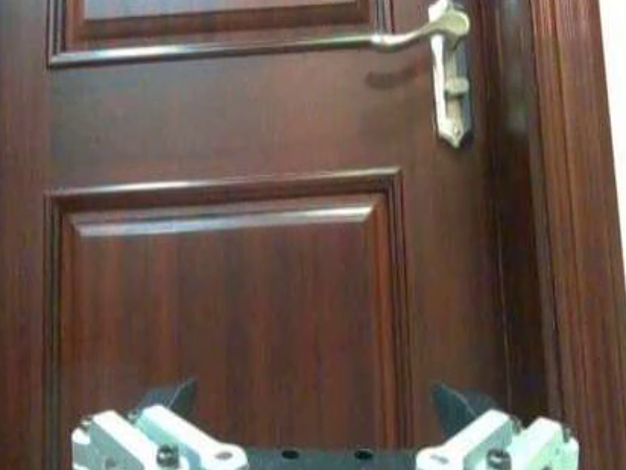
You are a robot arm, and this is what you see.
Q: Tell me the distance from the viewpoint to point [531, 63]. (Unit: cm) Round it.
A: 54 cm
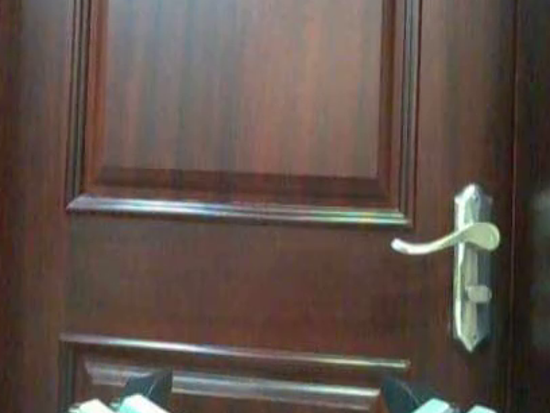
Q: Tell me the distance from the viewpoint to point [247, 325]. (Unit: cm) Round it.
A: 56 cm
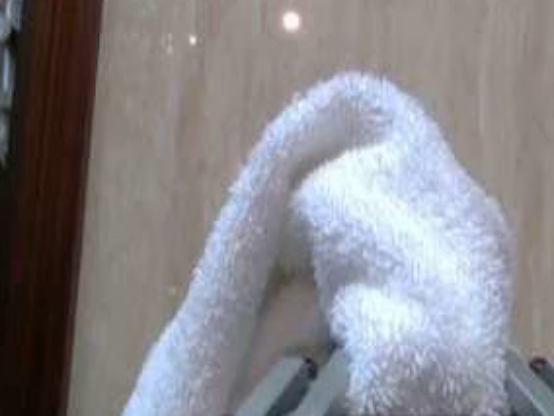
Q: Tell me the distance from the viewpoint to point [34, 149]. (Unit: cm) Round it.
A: 61 cm
